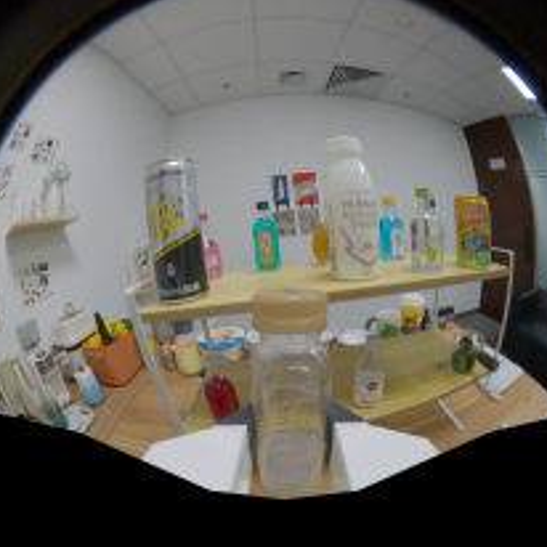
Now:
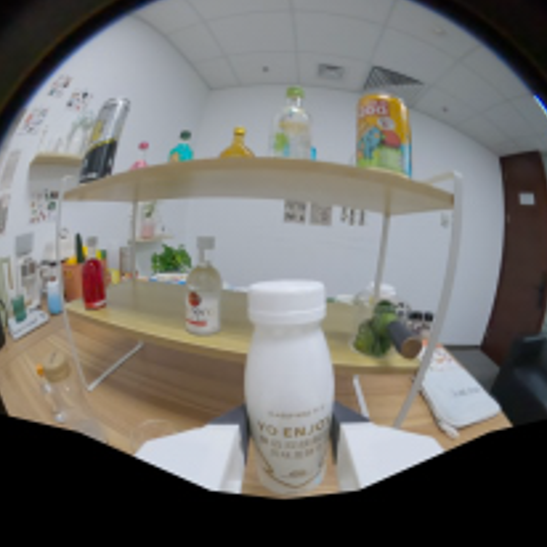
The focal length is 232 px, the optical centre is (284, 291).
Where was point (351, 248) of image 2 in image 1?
hidden
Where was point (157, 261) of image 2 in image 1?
hidden
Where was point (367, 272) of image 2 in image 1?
hidden
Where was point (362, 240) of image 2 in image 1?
hidden
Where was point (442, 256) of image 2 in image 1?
hidden
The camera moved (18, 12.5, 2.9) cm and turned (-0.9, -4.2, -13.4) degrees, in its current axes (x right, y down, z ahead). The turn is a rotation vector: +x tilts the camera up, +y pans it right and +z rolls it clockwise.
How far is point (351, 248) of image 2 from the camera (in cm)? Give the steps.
In image 1: hidden, so can't triangulate
Depth ≈ 197.0 cm
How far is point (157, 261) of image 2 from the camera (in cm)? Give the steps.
In image 1: hidden, so can't triangulate
Depth ≈ 133.8 cm
